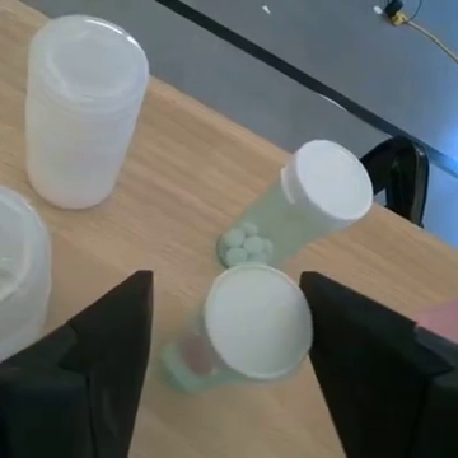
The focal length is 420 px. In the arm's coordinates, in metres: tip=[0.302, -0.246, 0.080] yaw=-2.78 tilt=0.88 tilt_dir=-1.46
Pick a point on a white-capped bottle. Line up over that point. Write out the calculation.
White-capped bottle: at (88, 65)
Where the gripper would land: (225, 296)
Error right in the picture ≈ -0.044 m
Error up in the picture ≈ 0.052 m
Picture right, in the arm's axes = (cos(yaw), sin(yaw)) = (cos(-2.78), sin(-2.78)) = (-0.935, -0.354)
Picture up, in the arm's axes = (-sin(yaw), cos(yaw)) = (0.354, -0.935)
Move = error right × picture right + error up × picture up = -0.044 × (-0.935, -0.354) + 0.052 × (0.354, -0.935) = (0.060, -0.033) m
New position = tip + move = (0.302, -0.246) + (0.060, -0.033) = (0.362, -0.279) m
Length of the move = √(0.060² + (-0.033)²) = 0.068 m
Lined up to begin with (within 0.02 m)? 0.068 ≥ 0.02, so no
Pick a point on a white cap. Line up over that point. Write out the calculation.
White cap: at (326, 178)
Where the gripper would land: (225, 296)
Error right in the picture ≈ 0.025 m
Error up in the picture ≈ 0.031 m
Picture right, in the arm's axes = (cos(yaw), sin(yaw)) = (cos(-2.78), sin(-2.78)) = (-0.935, -0.354)
Picture up, in the arm's axes = (-sin(yaw), cos(yaw)) = (0.354, -0.935)
Move = error right × picture right + error up × picture up = 0.025 × (-0.935, -0.354) + 0.031 × (0.354, -0.935) = (-0.012, -0.038) m
New position = tip + move = (0.302, -0.246) + (-0.012, -0.038) = (0.290, -0.284) m
Length of the move = √((-0.012)² + (-0.038)²) = 0.040 m
Lined up to begin with (within 0.02 m)? 0.040 ≥ 0.02, so no
